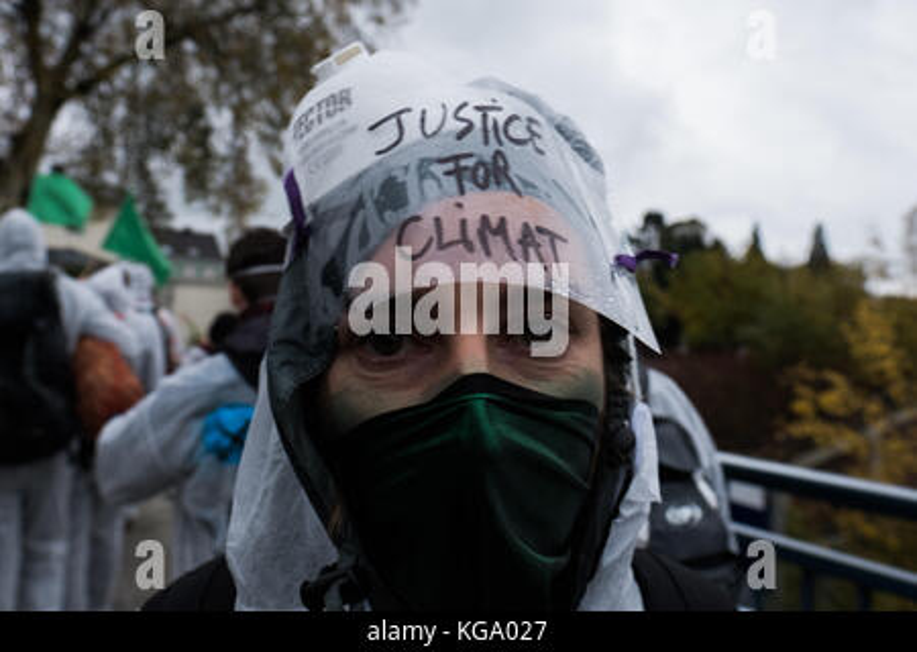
distance camera the green face mask
=> It's about 22.6 inches away.
Report the depth value at the spot at [378, 524].
=> About 23.6 inches.
How far is the spot at [534, 363] from me, looking through this camera?
=> That's 24.1 inches.
At what distance from the camera does the spot at [426, 345] appear?
=> About 23.8 inches.
